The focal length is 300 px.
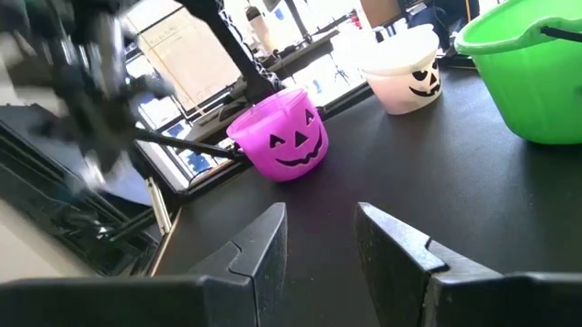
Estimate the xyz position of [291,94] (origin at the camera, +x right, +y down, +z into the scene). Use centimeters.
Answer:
(0.0, -14.0, 60.3)

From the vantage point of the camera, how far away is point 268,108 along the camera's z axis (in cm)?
63.1

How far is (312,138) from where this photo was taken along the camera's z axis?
53.0 cm

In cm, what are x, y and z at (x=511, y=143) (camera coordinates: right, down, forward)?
(25.8, -2.3, 34.2)

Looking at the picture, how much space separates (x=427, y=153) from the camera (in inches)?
16.28

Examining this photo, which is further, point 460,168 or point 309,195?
point 309,195

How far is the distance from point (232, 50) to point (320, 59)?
61.1 centimetres

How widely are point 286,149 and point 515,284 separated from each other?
482 millimetres

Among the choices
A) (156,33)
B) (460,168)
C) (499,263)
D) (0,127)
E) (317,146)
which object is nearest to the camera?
(499,263)

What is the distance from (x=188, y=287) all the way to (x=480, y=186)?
0.351 meters

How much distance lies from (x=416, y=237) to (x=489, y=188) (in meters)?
0.288

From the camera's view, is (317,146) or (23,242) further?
(23,242)

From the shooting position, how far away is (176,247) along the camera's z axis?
58.8cm

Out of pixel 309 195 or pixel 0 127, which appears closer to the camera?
pixel 309 195

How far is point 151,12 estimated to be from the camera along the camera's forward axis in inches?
117.84

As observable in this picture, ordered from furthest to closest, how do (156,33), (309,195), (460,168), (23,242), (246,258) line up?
1. (156,33)
2. (23,242)
3. (309,195)
4. (460,168)
5. (246,258)

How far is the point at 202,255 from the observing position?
0.503m

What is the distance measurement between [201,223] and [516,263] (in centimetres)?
53.9

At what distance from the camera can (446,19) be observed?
242.0 cm

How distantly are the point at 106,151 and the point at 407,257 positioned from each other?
1.173 feet

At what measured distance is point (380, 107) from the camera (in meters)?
0.644

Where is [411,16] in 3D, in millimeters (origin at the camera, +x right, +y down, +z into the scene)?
(927, -1136, 2268)

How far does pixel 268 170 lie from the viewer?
21.81 inches
